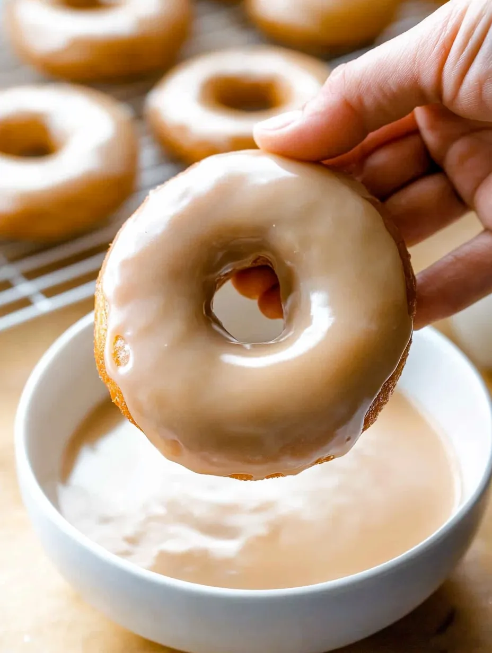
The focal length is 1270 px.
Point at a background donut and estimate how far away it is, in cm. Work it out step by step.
Position in the image: (228, 98)
Edge pixels: (150, 126), (323, 62)
Size in the image = √((323 − 150)² + (126 − 62)²) = 184 px
Actual size ≈ 8.0 cm
Distance from the camera = focal length × actual size / size in the image = 1270 × 8.0 / 184 = 55.2 cm
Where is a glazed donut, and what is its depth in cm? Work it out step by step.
Position in the image: (233, 374)
Edge pixels: (170, 458), (337, 174)
Size in the image = √((337 − 170)² + (458 − 174)²) = 329 px
Actual size ≈ 8.3 cm
Distance from the camera = focal length × actual size / size in the image = 1270 × 8.3 / 329 = 32.0 cm
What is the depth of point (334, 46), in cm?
61.3
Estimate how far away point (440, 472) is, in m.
0.373
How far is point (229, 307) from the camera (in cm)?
40.0
